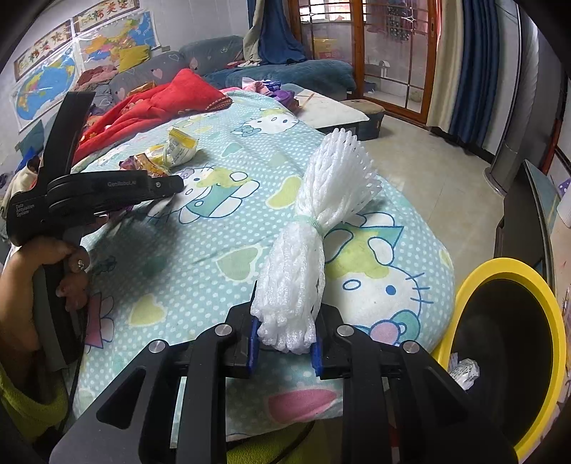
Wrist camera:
**the camera and the surface at <247, 409> more than 20 centimetres apart? Reply YES or NO.**
NO

**At what distance from the camera does the surface at <409, 271> appear in centimetres? Use a full sentence.**
The camera is separated from the surface at <409, 271> by 12.4 centimetres.

**Measure the straight-line distance from the surface at <409, 271> to the surface at <182, 298>. (Unit: centimetres) Use a full sentence.**
The 3D distance between the surface at <409, 271> and the surface at <182, 298> comes to 15.0 centimetres.

